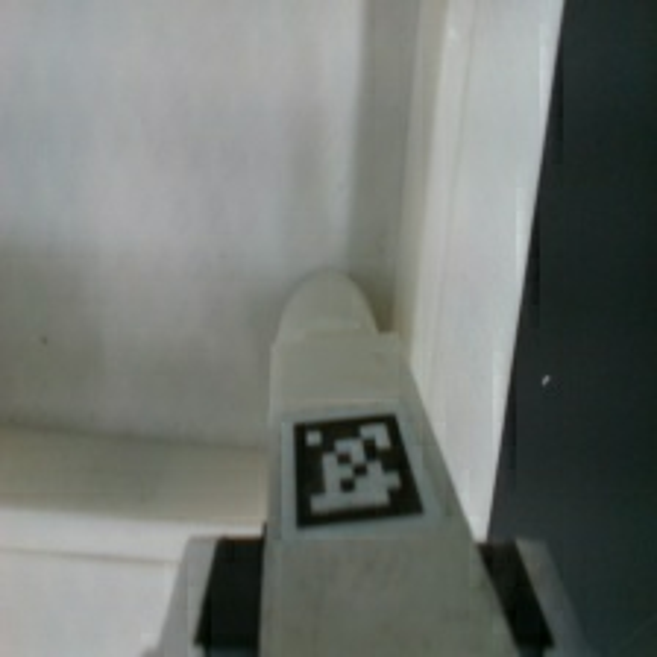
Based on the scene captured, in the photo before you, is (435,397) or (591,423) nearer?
(435,397)

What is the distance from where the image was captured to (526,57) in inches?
4.38

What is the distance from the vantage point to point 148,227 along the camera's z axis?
0.459 feet

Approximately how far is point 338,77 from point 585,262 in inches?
3.55

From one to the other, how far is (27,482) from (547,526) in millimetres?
174

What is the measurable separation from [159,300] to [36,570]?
0.055 m

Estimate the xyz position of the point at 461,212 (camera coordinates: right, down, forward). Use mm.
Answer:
(33, -16, 117)

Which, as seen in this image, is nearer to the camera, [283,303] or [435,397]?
[435,397]

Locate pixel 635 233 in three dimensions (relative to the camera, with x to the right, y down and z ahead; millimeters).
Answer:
(102, -17, 157)

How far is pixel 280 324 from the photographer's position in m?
0.148

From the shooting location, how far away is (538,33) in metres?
0.111

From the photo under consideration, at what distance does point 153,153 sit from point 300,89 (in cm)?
4.4

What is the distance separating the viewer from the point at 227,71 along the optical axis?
5.24 inches

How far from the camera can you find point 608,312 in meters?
0.160

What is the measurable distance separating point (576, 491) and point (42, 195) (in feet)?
0.615

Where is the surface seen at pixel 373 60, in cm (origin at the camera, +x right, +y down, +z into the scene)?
(1.2, -4.3, 13.5)

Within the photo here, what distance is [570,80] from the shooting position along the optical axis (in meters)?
0.144

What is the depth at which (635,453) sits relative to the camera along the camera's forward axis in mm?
172

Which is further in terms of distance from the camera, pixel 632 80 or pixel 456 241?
pixel 632 80

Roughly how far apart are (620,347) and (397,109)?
0.311ft

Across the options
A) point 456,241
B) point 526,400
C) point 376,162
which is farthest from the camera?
point 526,400

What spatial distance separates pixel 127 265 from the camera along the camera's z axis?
0.142m

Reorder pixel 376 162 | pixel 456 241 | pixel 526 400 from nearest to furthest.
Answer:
1. pixel 456 241
2. pixel 376 162
3. pixel 526 400
